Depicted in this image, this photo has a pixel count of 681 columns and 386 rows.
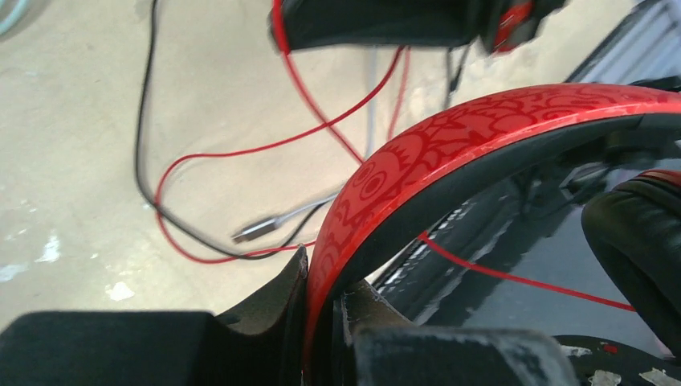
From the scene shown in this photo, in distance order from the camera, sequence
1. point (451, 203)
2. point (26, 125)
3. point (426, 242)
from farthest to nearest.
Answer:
point (426, 242)
point (26, 125)
point (451, 203)

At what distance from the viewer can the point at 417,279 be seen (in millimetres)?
416

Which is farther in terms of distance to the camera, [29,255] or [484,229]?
[484,229]

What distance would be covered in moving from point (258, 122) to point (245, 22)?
0.105m

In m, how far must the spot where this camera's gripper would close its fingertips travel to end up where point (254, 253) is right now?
0.237

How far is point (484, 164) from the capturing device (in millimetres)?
81

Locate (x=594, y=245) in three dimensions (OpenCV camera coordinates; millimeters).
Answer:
(97, 19, 133)

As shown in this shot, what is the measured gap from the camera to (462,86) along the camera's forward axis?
1.434 feet

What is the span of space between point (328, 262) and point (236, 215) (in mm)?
289

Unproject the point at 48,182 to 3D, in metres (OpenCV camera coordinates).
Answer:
(-0.272, -0.012, 0.312)

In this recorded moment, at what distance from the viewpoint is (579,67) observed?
0.494 metres

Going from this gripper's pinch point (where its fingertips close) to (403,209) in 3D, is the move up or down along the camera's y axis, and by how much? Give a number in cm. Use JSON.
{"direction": "up", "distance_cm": 2.2}

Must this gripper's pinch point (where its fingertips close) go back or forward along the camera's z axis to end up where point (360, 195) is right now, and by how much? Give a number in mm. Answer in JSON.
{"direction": "back", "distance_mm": 53}

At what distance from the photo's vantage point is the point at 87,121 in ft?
1.050

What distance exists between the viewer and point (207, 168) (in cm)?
35.1

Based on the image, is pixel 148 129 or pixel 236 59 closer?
pixel 148 129

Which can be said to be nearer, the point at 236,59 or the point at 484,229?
the point at 236,59

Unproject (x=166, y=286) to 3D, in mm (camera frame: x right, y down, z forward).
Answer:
(-178, 90, 341)

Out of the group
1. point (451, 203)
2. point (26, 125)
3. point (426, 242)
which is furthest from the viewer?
point (426, 242)

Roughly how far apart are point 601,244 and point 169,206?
34.5 centimetres

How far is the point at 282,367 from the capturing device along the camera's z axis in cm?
7.4

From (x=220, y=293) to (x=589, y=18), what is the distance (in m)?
0.621

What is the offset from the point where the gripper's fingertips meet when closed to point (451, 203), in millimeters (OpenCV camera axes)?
(34, -23, -61)

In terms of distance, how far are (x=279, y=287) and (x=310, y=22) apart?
0.101 metres

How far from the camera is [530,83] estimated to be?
469mm

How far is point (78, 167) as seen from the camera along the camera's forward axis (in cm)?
31.8

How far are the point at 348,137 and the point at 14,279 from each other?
1.119ft
